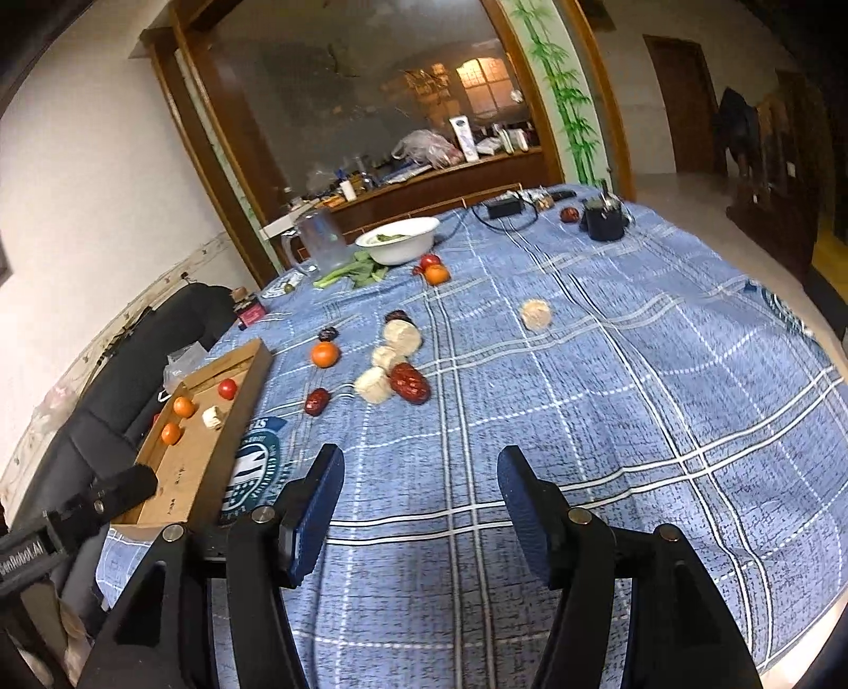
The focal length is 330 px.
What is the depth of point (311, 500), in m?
0.081
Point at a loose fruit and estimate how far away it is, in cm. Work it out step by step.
Location: (407, 381)
Endpoints: (393, 369), (427, 401)
Size in the image = √((427 − 393)² + (401 − 369)²) = 47 px
Real size ≈ 4.2 cm
Distance from the camera = focal length × real size / size in the image = 330 × 4.2 / 47 = 29.5 cm
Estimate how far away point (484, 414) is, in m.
0.243
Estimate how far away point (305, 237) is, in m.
0.585
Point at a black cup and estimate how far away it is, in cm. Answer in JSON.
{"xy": [604, 221], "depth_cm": 36.4}
